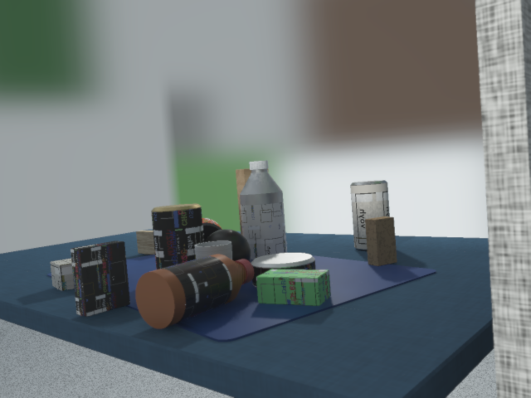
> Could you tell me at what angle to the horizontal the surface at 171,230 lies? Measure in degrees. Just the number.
90
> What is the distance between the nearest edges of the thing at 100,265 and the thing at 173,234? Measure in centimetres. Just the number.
10
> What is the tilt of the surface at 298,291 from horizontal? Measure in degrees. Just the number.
90
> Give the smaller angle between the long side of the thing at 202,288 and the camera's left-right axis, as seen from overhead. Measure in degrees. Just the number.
54
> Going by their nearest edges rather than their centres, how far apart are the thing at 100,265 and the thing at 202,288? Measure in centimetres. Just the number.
8
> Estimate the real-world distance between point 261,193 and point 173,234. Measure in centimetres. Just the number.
15
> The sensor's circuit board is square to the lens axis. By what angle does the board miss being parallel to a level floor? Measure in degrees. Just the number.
87
